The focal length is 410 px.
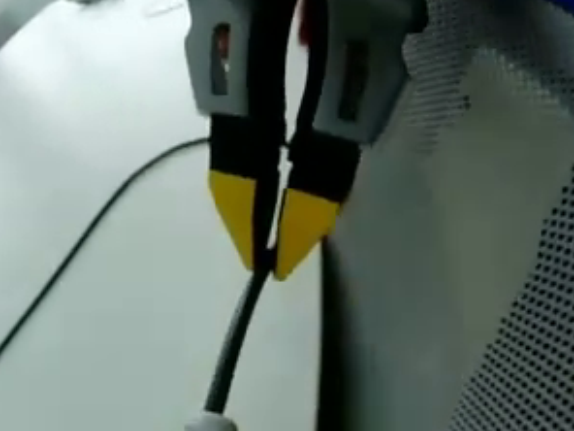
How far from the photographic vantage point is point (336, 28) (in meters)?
0.12

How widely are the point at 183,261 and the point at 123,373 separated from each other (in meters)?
0.11

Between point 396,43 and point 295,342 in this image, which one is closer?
point 396,43

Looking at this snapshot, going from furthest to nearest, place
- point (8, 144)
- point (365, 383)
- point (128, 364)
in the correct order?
point (8, 144) > point (128, 364) > point (365, 383)

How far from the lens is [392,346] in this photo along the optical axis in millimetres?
252

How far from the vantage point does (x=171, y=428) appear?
0.815ft

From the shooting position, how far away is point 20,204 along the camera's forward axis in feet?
1.53

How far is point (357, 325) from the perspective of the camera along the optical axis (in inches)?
10.96

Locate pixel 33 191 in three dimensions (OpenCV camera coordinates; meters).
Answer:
(-0.338, -0.045, 0.480)

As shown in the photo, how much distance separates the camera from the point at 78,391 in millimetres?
276

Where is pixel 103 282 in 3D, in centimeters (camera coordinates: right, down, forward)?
(-16.9, 6.0, 34.8)

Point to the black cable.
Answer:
(235, 338)

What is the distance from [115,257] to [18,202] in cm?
23.2

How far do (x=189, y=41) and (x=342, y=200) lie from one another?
0.265 ft

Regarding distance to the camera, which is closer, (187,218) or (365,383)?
(365,383)

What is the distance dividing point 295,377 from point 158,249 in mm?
179

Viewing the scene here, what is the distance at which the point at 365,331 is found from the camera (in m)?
0.27

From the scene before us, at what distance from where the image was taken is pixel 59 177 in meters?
0.48
